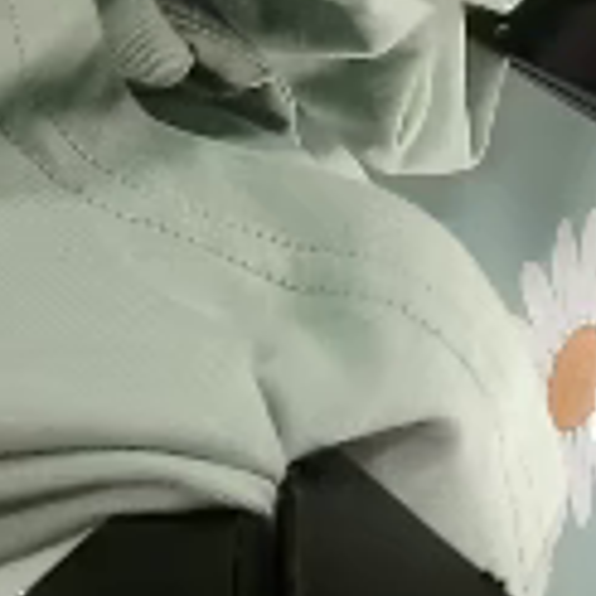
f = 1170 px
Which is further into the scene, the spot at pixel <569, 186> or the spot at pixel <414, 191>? spot at pixel <569, 186>
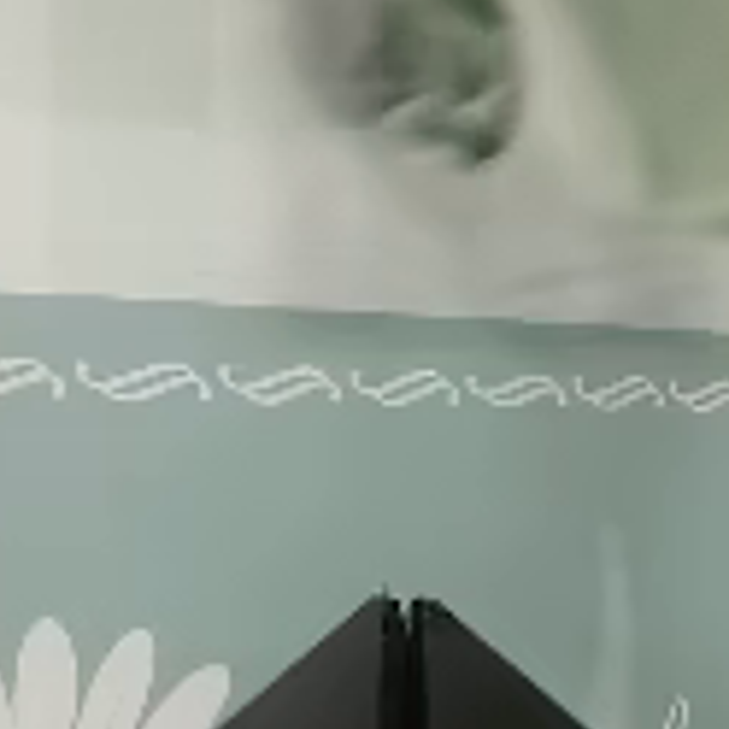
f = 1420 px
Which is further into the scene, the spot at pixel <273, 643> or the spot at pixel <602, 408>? spot at pixel <602, 408>
